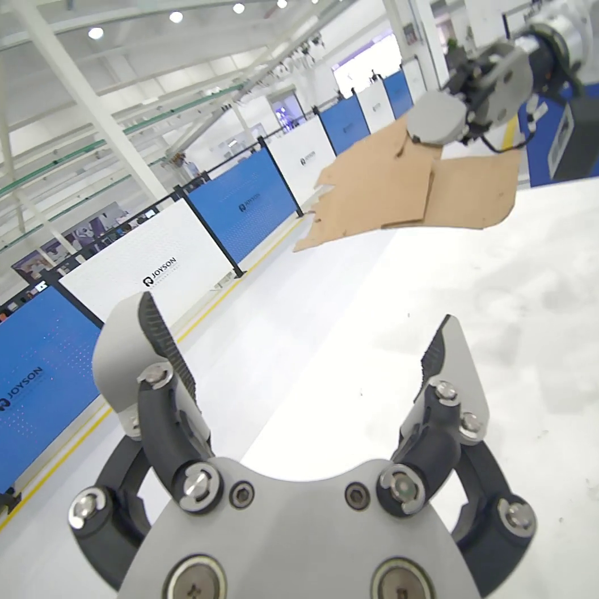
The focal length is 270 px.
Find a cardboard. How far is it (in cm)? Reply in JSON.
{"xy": [388, 181], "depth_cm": 27.7}
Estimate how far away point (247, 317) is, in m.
2.346
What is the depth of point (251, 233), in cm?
345.1
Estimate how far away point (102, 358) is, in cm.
8.9
